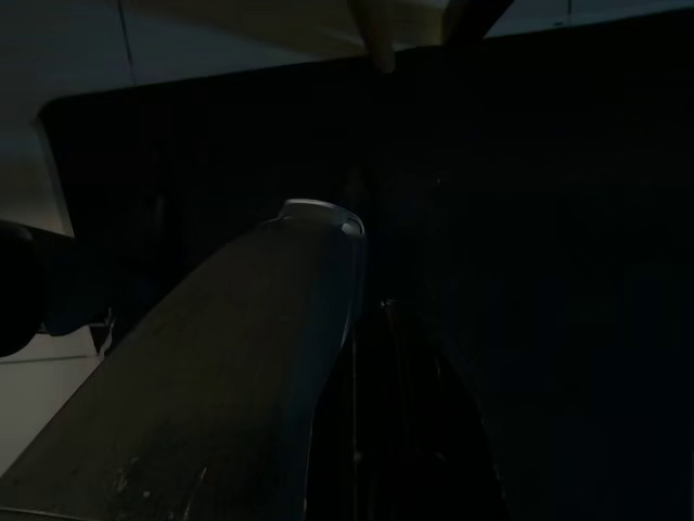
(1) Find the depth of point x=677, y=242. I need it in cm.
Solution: ~58.0 cm
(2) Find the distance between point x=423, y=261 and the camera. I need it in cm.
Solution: ~60.2 cm
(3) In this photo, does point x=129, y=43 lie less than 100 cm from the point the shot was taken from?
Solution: yep
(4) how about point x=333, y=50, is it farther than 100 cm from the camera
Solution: nope
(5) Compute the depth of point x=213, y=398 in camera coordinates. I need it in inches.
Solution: ~3.8 in
